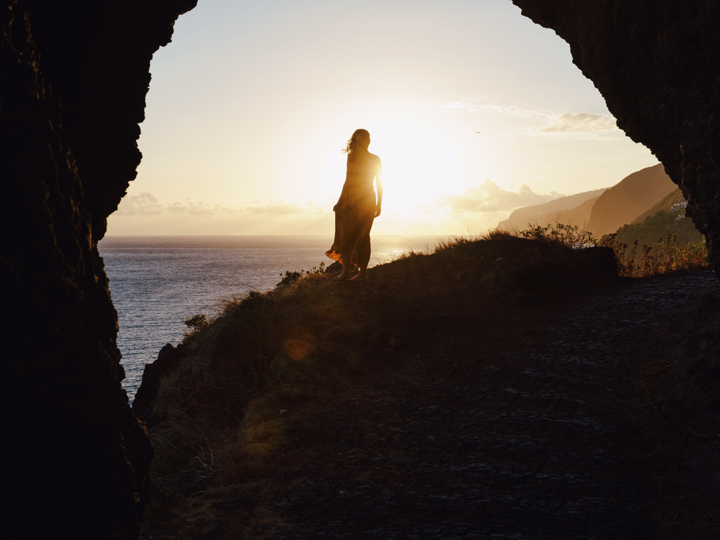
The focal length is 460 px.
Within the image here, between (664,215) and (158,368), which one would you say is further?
(664,215)

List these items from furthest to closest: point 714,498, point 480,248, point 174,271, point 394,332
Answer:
point 174,271
point 480,248
point 394,332
point 714,498

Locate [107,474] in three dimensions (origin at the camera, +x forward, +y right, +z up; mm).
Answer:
(2149, -1193, -966)

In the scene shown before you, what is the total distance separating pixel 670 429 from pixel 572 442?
3.04 feet

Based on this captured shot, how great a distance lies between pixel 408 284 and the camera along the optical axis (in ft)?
32.9

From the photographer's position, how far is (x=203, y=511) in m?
3.93

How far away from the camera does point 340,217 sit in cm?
926

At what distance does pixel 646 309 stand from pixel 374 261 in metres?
59.3

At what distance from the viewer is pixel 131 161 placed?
2972mm

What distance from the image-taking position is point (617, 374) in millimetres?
5689

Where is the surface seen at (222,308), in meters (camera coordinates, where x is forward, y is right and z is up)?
(8.91, -2.67, -0.74)

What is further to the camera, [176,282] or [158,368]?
[176,282]

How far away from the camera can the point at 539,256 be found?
9837mm

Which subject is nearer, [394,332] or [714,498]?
[714,498]

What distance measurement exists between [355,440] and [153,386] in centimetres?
688

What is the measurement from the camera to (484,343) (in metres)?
7.25

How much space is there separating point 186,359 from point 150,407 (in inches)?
49.8

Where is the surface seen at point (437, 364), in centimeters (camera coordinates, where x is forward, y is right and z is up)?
(679, 113, -139)

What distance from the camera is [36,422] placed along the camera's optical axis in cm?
185

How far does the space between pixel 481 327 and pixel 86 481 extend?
6721 mm

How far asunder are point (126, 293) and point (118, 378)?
1944 inches

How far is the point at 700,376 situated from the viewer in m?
4.65

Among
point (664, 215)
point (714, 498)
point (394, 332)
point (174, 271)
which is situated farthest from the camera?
point (174, 271)
